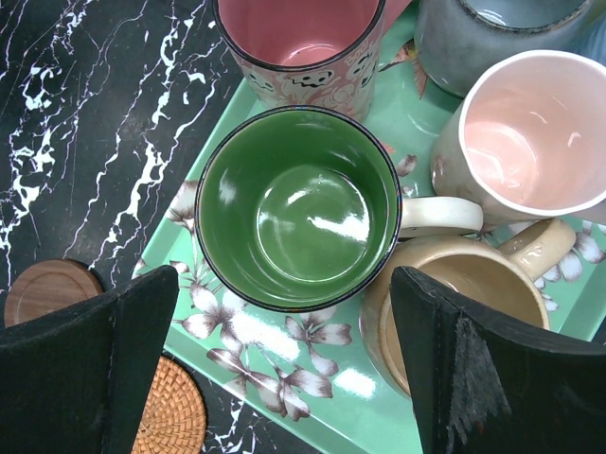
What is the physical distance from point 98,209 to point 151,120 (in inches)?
3.49

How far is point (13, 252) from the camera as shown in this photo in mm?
321

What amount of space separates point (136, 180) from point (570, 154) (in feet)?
1.04

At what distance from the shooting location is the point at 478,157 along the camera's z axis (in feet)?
0.90

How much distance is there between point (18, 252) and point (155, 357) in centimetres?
28.0

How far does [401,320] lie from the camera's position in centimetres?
13.4

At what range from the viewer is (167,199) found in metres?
0.31

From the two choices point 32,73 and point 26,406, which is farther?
point 32,73

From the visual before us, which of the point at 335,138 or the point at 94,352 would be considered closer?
the point at 94,352

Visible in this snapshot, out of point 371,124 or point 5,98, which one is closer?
point 371,124

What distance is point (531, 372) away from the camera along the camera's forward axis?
6.1 cm

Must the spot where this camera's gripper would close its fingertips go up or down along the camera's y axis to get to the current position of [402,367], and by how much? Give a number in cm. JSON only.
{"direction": "down", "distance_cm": 5.6}

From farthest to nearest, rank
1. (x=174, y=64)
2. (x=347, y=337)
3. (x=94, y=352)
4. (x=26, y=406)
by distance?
(x=174, y=64), (x=347, y=337), (x=94, y=352), (x=26, y=406)

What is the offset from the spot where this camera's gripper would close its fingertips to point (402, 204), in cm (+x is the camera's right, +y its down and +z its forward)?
(5.8, -3.0, 4.0)

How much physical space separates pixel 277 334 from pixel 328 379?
5.1 cm

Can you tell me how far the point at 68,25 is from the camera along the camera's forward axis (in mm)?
331

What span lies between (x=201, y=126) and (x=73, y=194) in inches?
4.99

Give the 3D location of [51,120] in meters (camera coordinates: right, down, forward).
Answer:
(-0.223, -0.097, 0.326)

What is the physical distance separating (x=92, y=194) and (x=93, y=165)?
0.081ft

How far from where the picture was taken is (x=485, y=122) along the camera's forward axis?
270mm

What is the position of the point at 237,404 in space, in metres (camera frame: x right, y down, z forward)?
(-0.052, 0.136, 0.291)

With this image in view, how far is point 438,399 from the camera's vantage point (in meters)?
0.10

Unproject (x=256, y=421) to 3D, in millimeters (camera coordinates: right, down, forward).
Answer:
(-37, 149, 288)

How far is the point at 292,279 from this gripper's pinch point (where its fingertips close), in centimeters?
12.8

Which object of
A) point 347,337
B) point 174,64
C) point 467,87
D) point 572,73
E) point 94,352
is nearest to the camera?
point 94,352

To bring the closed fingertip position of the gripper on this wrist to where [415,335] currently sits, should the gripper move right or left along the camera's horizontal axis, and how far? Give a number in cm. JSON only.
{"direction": "right", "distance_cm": 4.4}

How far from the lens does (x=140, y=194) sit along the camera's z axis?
1.024 feet
